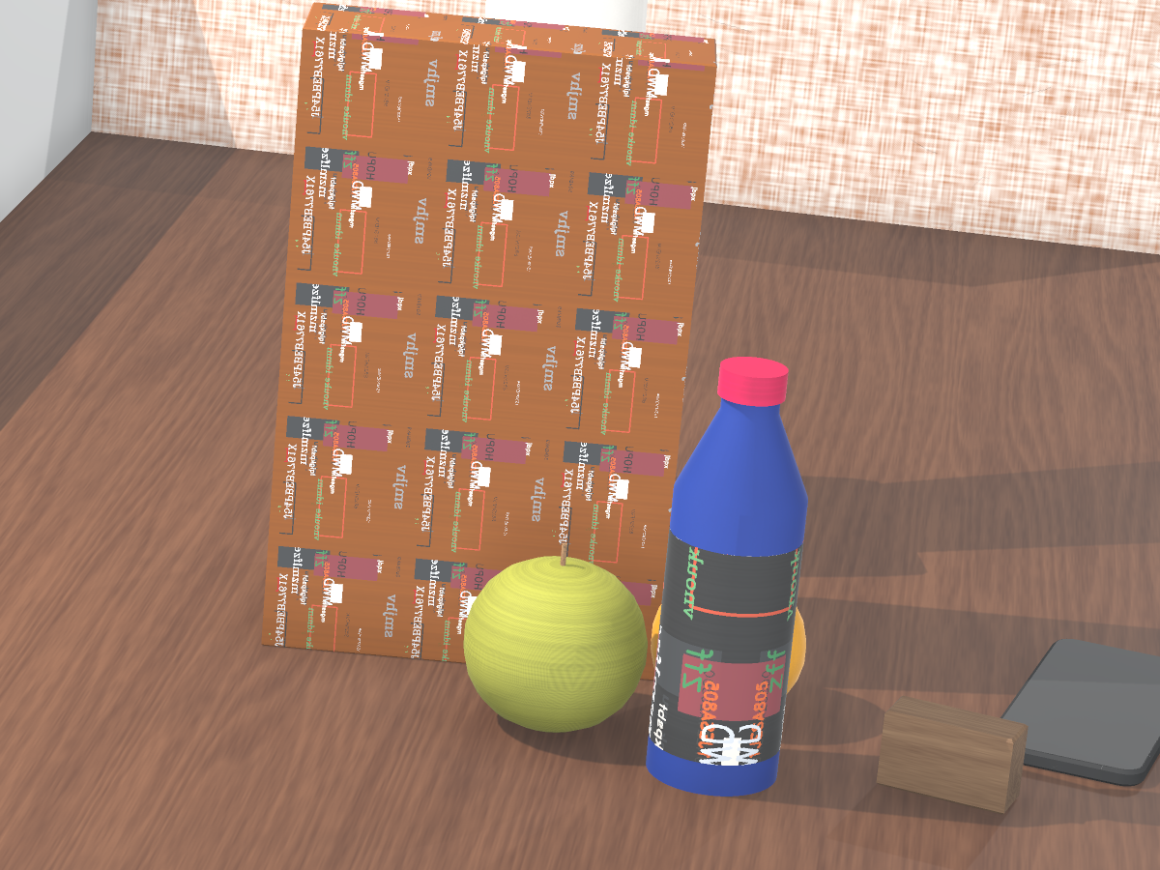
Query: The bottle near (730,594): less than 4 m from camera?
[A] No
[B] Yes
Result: B
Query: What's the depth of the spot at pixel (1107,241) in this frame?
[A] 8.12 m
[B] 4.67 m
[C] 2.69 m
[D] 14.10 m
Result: C
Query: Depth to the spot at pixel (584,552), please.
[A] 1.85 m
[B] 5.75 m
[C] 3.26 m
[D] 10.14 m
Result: A
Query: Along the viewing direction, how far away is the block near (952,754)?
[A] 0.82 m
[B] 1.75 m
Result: B
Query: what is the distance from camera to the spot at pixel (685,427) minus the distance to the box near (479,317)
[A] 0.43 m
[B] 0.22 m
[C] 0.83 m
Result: A
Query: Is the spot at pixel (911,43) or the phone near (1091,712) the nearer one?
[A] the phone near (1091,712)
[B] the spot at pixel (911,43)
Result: A
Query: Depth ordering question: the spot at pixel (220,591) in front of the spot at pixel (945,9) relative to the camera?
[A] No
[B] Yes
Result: B
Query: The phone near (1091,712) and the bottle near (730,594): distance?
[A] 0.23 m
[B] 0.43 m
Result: A
